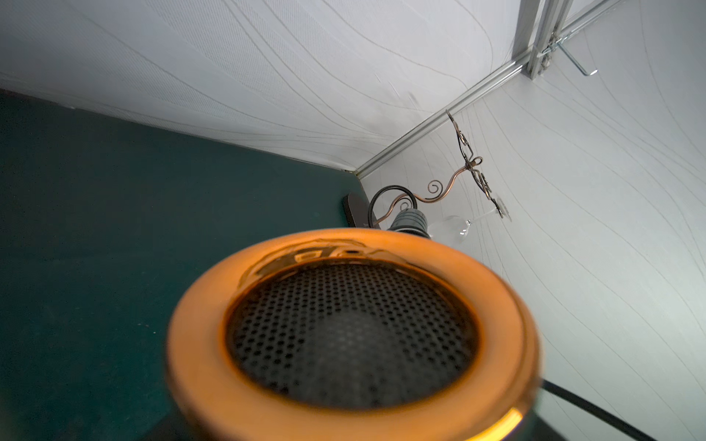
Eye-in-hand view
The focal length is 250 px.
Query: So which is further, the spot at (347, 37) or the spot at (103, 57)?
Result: The more distant is the spot at (347, 37).
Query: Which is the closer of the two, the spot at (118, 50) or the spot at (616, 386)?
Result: The spot at (118, 50), it seems.
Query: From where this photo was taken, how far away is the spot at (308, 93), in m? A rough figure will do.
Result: Approximately 0.45 meters.
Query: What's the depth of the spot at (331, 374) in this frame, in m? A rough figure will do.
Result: Depth: 0.07 meters.
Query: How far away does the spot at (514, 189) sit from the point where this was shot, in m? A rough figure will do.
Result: About 0.69 meters from the camera.
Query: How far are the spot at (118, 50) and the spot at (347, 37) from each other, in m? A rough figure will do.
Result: They're about 0.28 meters apart.
